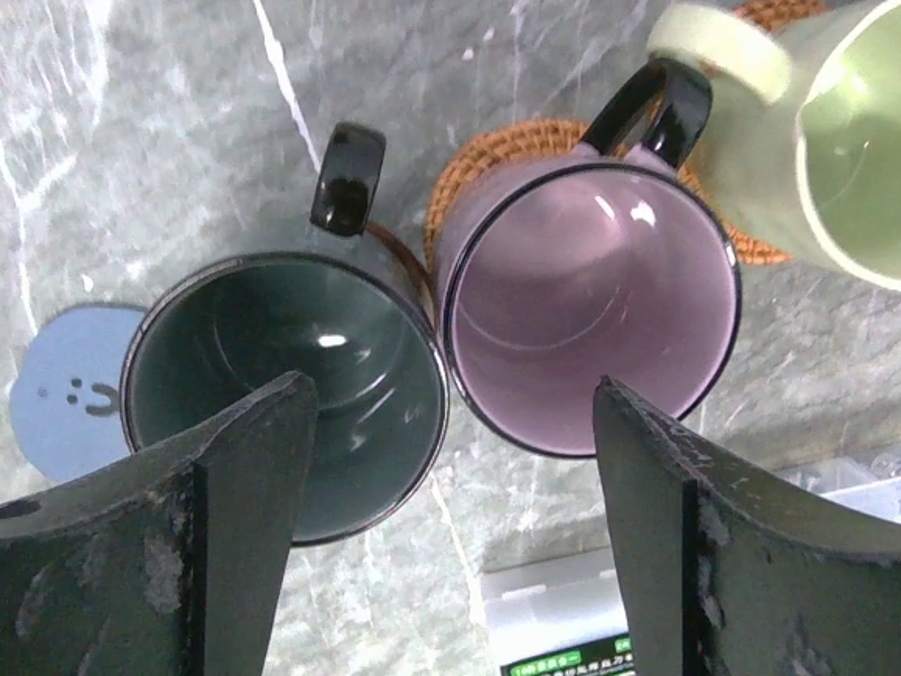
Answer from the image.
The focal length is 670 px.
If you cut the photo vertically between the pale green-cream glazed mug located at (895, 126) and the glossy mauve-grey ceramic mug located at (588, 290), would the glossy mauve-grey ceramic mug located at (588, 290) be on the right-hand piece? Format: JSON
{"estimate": "no"}
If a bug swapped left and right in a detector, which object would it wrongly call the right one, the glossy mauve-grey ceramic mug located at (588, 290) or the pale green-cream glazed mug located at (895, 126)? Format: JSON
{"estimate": "the glossy mauve-grey ceramic mug"}
